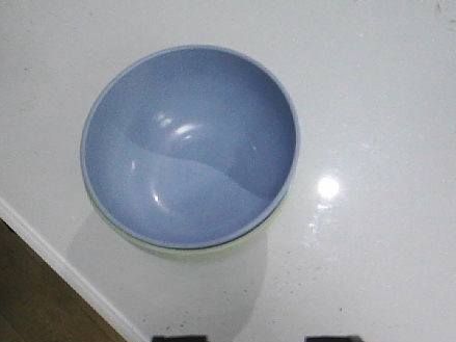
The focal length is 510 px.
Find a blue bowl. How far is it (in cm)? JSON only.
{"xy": [189, 135], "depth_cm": 37.4}
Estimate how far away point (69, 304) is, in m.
1.196
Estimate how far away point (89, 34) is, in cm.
45.1
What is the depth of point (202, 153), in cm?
37.6
